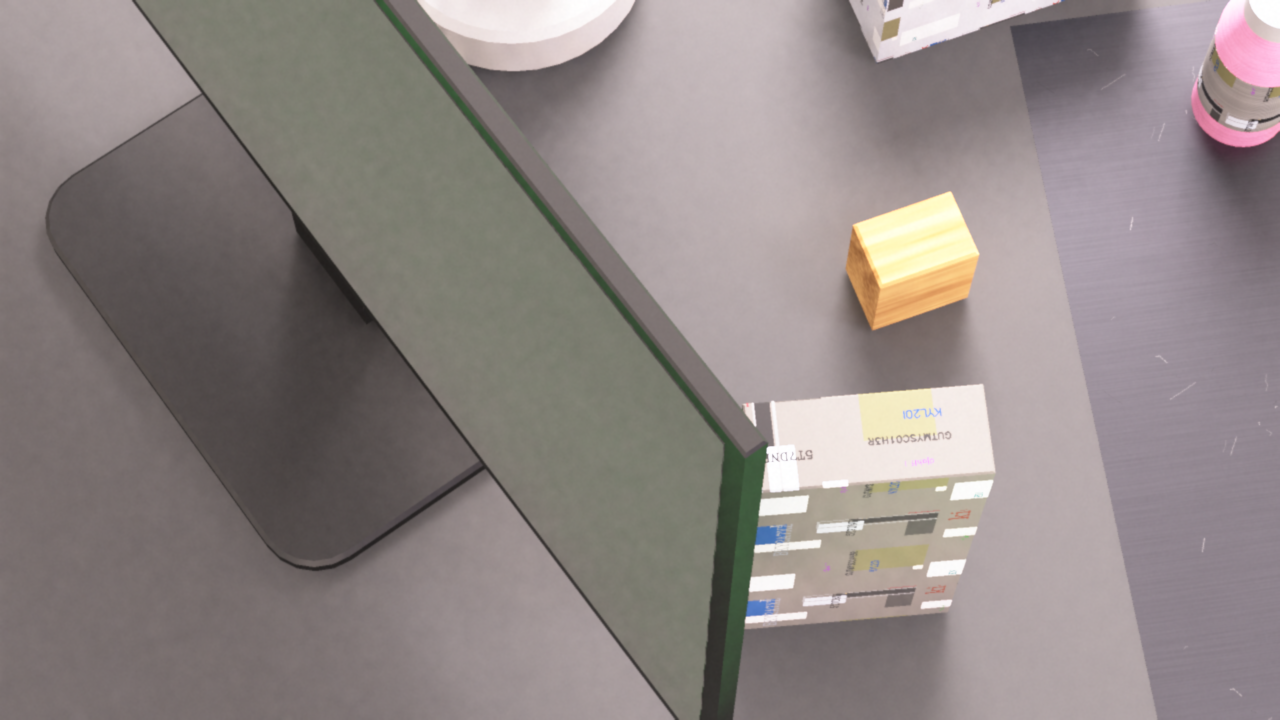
Input: What's the camera's distance to the block near (911, 260)?
[A] 1.28 metres [B] 0.77 metres [C] 2.13 metres
Output: A
Input: Looking at this photo, is the box near (867, 504) or the spot at (1025, 154) farther from where the picture was taken?
[A] the spot at (1025, 154) [B] the box near (867, 504)
Output: A
Input: What distance is the monitor near (447, 298) from the camera at?
[A] 1.97 metres [B] 3.66 metres [C] 1.06 metres
Output: C
Input: distance from camera to the spot at (722, 605)?
[A] 0.46 metres [B] 0.97 metres
Output: B
Input: Between the monitor near (447, 298) and the box near (867, 504), how far is it?
[A] 0.13 metres [B] 0.27 metres [C] 0.18 metres
Output: C
Input: In this picture, how far from the camera is the spot at (860, 258)?
[A] 2.75 metres [B] 1.30 metres
Output: B
